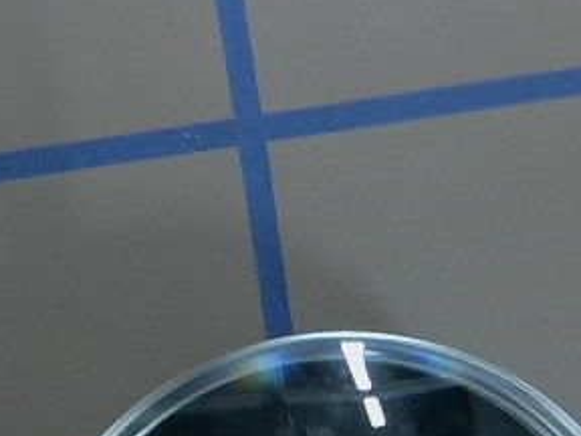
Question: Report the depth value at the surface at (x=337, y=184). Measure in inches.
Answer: I'd say 13.4 inches.

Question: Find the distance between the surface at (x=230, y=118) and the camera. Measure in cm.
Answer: Its depth is about 33.8 centimeters.

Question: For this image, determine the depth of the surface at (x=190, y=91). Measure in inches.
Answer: Roughly 13.3 inches.

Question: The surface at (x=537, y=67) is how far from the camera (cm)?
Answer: Close to 35.1 centimeters.

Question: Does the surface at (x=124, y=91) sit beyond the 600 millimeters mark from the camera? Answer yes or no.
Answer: no

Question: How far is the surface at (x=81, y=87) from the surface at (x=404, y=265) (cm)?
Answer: Best guess: 13.1 centimeters.

